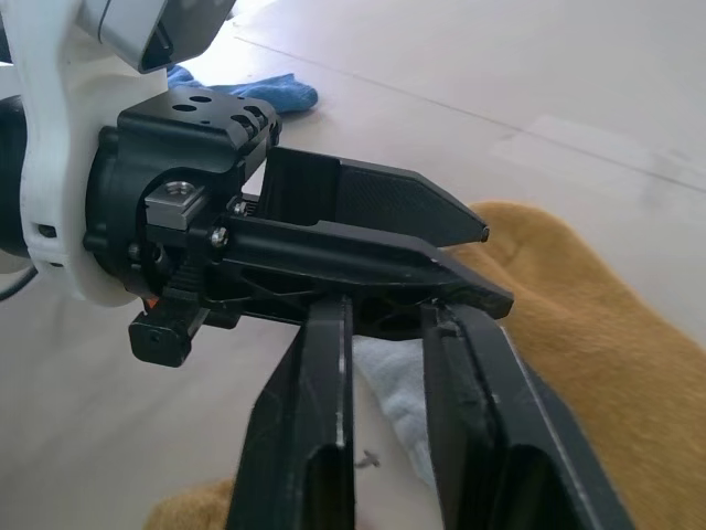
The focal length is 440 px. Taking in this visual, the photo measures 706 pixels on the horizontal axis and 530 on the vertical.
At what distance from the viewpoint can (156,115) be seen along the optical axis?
10.4 centimetres

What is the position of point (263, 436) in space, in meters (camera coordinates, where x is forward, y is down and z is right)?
(0.062, 0.025, -0.012)

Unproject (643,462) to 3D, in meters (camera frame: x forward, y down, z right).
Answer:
(0.128, 0.059, 0.089)

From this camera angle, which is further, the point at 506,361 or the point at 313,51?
the point at 313,51

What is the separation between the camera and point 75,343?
0.688 feet

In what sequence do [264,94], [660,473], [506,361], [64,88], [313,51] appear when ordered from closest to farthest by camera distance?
[506,361], [64,88], [660,473], [264,94], [313,51]

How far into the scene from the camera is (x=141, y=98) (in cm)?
11.7

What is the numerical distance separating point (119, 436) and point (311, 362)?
14.3 centimetres

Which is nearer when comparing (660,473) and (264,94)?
(660,473)

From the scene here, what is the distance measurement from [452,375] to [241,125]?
0.085 metres

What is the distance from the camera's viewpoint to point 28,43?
88 mm

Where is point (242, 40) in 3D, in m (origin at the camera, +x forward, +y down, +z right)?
(0.463, -0.243, -0.112)

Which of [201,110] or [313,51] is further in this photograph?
[313,51]

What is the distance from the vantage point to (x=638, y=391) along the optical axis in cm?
14.0

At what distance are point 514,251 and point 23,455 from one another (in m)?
0.225

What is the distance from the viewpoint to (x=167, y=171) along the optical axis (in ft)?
0.333

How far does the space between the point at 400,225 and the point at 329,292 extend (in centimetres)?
5.1

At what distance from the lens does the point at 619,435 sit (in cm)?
13.3

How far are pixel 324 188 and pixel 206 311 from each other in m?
0.054

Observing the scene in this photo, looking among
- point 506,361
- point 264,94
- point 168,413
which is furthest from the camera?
point 264,94

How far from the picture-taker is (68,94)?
0.095m

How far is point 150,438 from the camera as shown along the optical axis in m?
0.168
